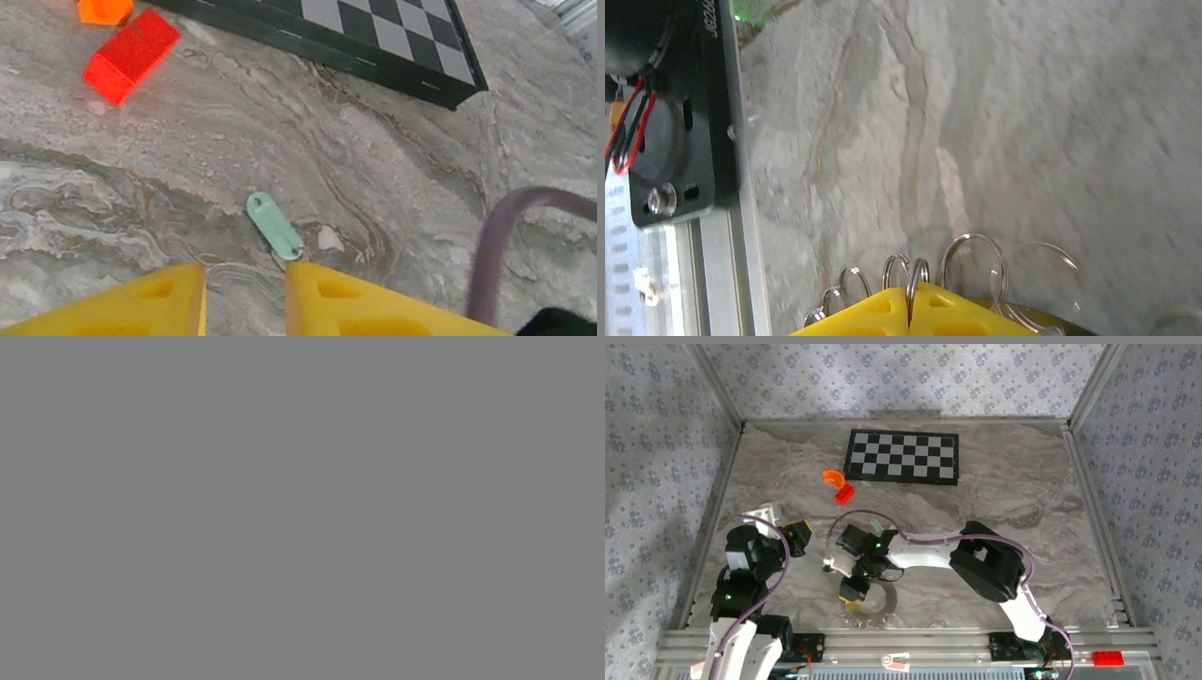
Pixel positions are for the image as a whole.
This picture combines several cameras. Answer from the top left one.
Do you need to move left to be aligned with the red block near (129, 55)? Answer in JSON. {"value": true}
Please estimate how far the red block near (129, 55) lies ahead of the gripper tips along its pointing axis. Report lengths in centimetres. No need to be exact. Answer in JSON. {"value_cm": 24}
